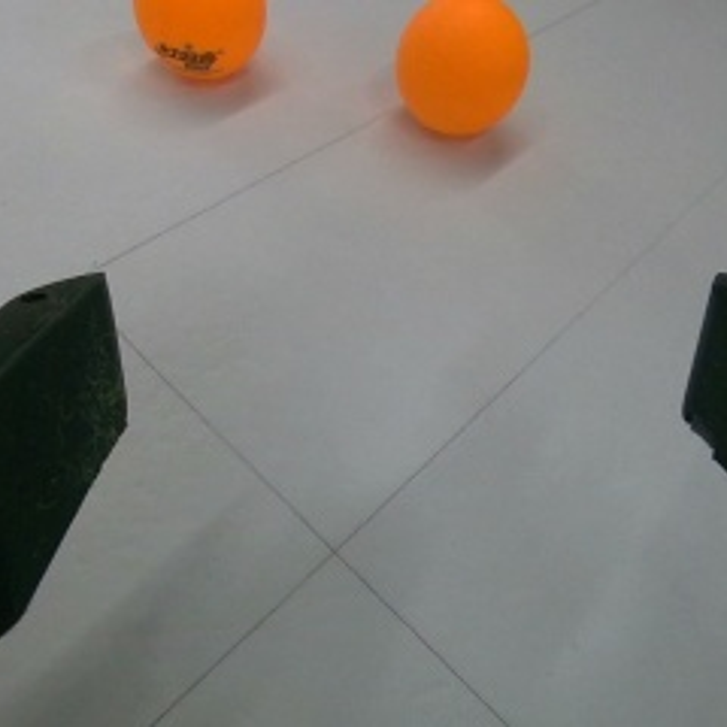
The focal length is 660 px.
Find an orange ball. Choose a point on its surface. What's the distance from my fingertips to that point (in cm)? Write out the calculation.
Where the fingertips would meet: pixel (392, 335), depth ~ 10.8 cm
Orange ball: pixel (464, 43), depth ~ 18.3 cm
Ahead = object depth - fingertip depth = 18.3 - 10.8 = 7.5 cm
Right of the fingertips ~ 2.4 cm
Down from the fingertips ~ -8.5 cm
Distance = sqrt(ahead**2 + right**2 + down**2) = sqrt(7.5**2 + 2.4**2 + (-8.5)**2) = 11.6 cm
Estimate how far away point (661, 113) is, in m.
0.23
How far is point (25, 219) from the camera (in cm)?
16.9
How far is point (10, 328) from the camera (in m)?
0.08
